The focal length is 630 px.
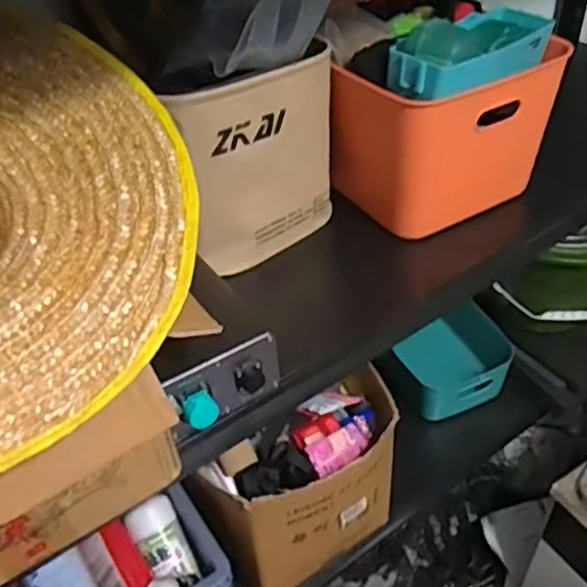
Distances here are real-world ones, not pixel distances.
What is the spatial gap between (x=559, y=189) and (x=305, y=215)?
0.86m

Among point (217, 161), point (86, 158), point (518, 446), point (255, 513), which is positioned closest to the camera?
point (86, 158)

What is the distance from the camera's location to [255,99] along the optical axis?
0.69 m

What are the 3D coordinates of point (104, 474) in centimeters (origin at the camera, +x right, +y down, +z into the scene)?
(-15.2, 14.5, 51.0)

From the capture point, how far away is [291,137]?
2.457ft

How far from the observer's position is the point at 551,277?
115.0cm

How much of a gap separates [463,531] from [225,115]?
1.20m

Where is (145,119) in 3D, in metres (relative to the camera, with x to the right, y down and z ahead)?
(-0.134, -0.157, 0.576)

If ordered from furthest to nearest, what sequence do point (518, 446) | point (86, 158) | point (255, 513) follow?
point (518, 446) > point (255, 513) > point (86, 158)

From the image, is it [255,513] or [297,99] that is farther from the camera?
[255,513]

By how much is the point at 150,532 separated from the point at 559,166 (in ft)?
3.77

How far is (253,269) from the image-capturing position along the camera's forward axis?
0.81 m

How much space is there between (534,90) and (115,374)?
23.51 inches

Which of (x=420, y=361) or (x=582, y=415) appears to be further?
(x=582, y=415)

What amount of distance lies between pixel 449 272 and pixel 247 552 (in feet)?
1.50

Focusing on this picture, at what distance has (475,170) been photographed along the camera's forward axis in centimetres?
78.1

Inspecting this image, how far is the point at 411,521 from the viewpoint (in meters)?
1.27

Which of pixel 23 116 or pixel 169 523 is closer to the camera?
pixel 23 116

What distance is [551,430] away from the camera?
59.31 inches

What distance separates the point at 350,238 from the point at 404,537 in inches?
28.95

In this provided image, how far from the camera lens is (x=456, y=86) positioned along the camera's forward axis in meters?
0.69

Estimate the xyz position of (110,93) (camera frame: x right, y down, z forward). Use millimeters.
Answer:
(-170, -185, 592)

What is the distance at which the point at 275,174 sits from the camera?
76.2cm
